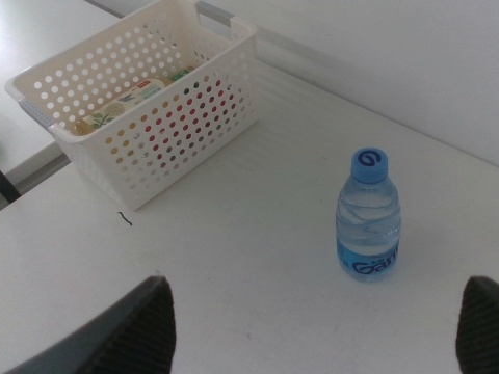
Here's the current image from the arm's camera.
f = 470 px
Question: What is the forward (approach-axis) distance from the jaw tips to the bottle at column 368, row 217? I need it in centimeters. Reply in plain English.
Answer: Moving straight along its axis, the tool tip reaches the level of the bottle at column 368, row 217 after 30.0 cm.

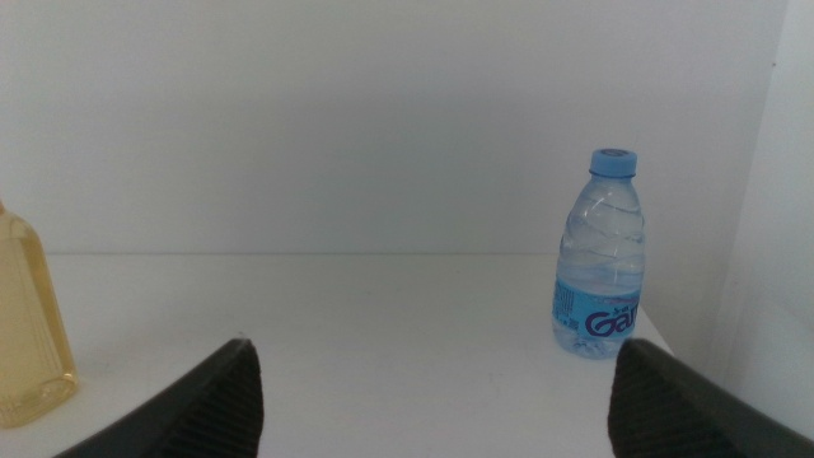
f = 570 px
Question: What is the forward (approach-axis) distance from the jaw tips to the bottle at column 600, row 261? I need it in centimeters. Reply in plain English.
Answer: Moving straight along its axis, the tool tip reaches the level of the bottle at column 600, row 261 after 30.3 cm.

